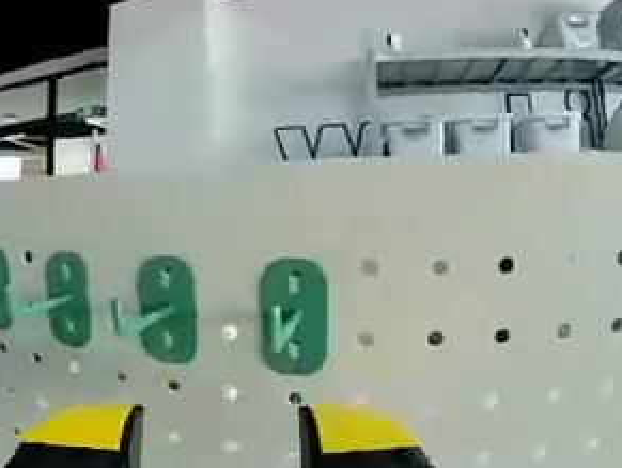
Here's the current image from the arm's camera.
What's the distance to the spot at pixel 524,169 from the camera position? approximately 6.0 in
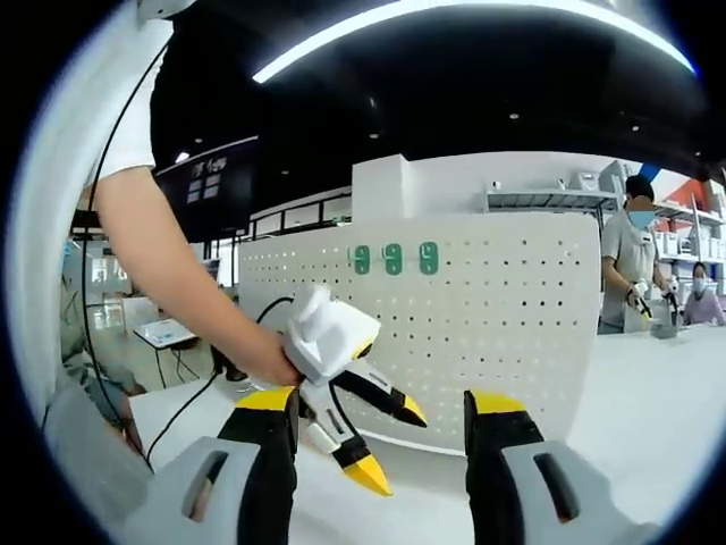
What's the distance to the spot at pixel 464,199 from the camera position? approximately 102.8 in
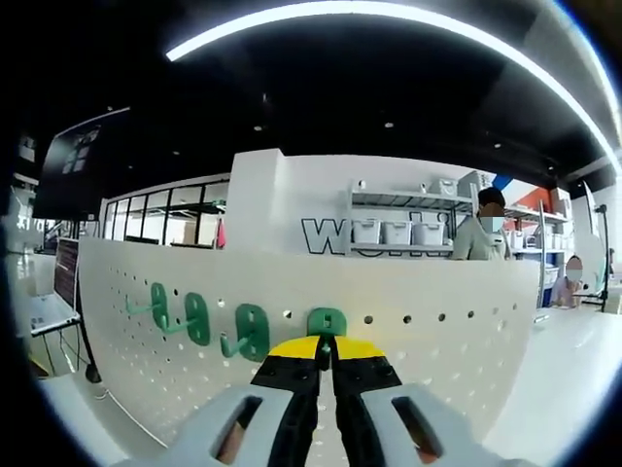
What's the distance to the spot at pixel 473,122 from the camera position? approximately 67.7 in
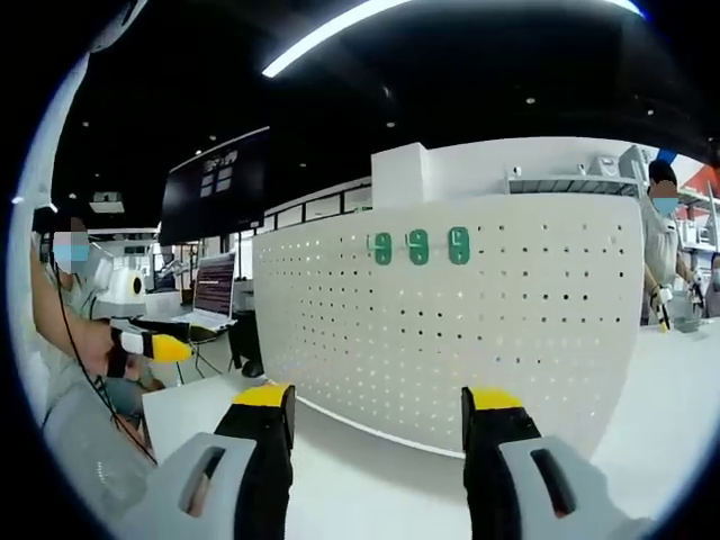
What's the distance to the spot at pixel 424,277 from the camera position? approximately 11.5 in
